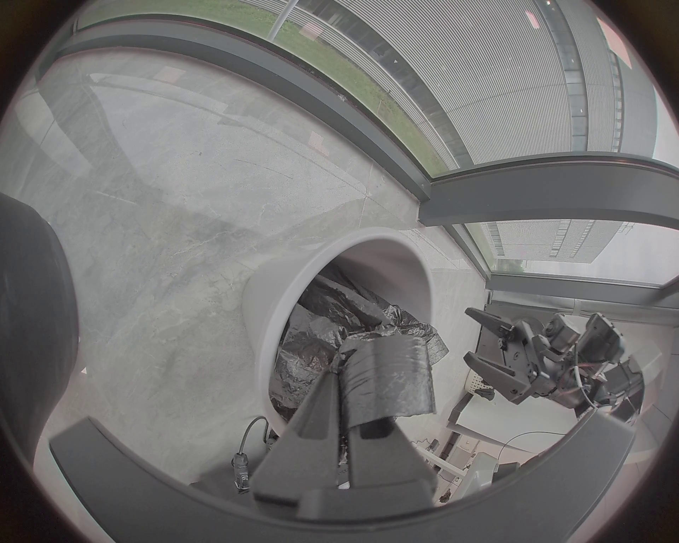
The spot at [182, 221] nearer to the lens than the spot at [429, 148]? Write 1 for yes and 0 for no.
1
camera to the spot at [452, 347] distance pls
(Unit: centimeters)
102.9 cm
Give the depth of the spot at [207, 307] relative to the camera. (Unit: centimeters)
26.6 cm
Is the spot at [344, 167] set back farther from the camera than the spot at [244, 144]? Write 1 for yes and 0 for no.
1
is the spot at [413, 121] closer than 31 cm to the camera
Write 1 for yes and 0 for no.
0
distance the spot at [429, 148] and the spot at [182, 221]
(Unit: centimeters)
64.9 cm
